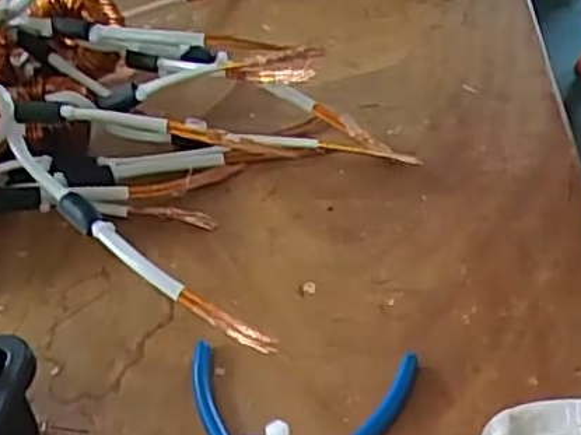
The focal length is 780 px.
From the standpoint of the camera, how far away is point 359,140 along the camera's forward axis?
0.594 metres

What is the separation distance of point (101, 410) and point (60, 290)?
110mm

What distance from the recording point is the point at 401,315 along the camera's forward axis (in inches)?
18.66

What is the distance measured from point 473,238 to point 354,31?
28.9 cm

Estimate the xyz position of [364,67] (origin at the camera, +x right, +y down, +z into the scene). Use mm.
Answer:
(65, -130, 685)

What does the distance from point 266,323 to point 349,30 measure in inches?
13.88

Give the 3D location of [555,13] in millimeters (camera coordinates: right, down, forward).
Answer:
(788, -607, 2326)

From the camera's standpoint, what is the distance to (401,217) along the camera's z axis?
53.9 centimetres

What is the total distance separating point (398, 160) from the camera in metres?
0.580

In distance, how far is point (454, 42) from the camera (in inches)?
27.34

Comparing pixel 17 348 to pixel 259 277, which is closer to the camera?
pixel 17 348

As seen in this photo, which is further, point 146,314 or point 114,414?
point 146,314

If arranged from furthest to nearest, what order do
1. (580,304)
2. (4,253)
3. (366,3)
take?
(366,3), (4,253), (580,304)

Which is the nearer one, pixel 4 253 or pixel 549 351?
pixel 549 351

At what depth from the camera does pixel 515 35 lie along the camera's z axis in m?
0.705

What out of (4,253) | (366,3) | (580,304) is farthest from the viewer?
(366,3)

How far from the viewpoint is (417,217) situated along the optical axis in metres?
0.537

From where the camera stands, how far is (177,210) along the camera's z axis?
55.9cm

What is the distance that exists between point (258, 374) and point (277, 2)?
0.461 m

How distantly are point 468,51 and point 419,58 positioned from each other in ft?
0.139

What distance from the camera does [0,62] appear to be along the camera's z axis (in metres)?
0.594

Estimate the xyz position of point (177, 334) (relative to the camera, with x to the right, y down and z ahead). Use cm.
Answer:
(-6.9, 7.2, 48.4)

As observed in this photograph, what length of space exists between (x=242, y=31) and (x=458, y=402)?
0.469 m
